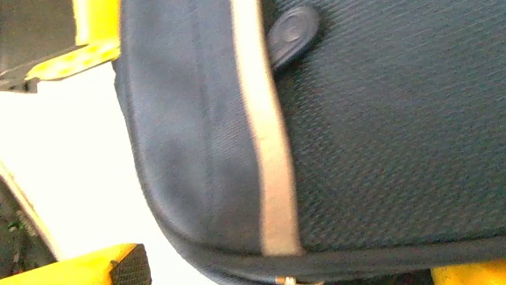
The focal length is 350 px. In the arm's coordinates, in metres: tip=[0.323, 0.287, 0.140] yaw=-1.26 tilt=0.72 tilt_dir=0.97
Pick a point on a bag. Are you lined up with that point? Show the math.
Bag: at (397, 154)
Where the gripper would land if it went straight down: (299, 251)
Error right in the picture ~ 0.027 m
Error up in the picture ~ 0.027 m
Picture right, in the arm's axes = (cos(yaw), sin(yaw)) = (cos(-1.26), sin(-1.26)) = (0.306, -0.952)
Picture up, in the arm's axes = (-sin(yaw), cos(yaw)) = (0.952, 0.306)
Move = error right * picture right + error up * picture up = 0.027 * (0.306, -0.952) + 0.027 * (0.952, 0.306) = (0.034, -0.017) m
Goal = tip + move = (0.323, 0.287) + (0.034, -0.017) = (0.357, 0.270) m
Distance to move = sqrt(0.034**2 + (-0.017)**2) = 0.038 m
Lined up (within 0.02 m)? 0.038 >= 0.02, so no
